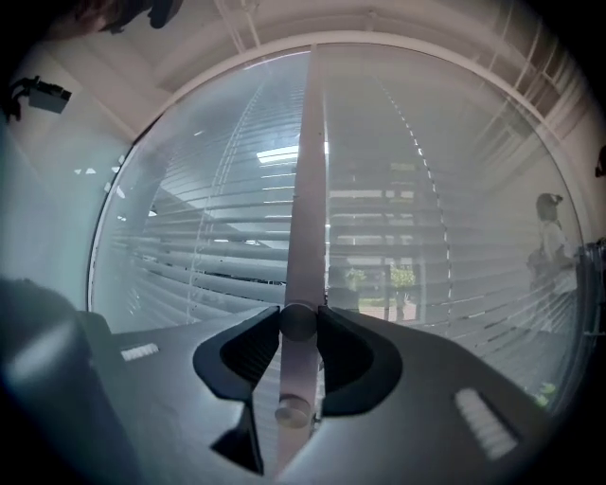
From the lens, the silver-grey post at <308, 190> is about 0.128 metres away.
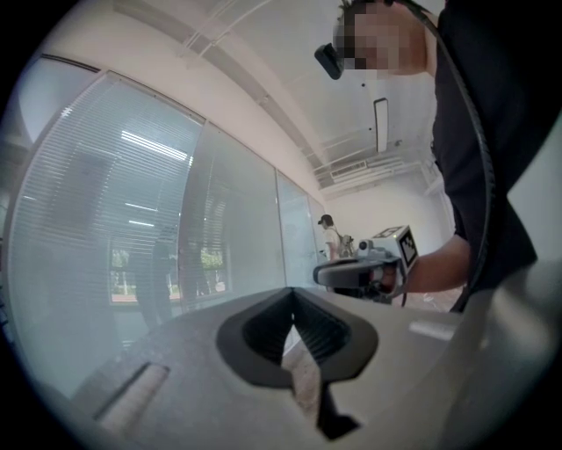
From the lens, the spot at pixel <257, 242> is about 1.125 metres away.
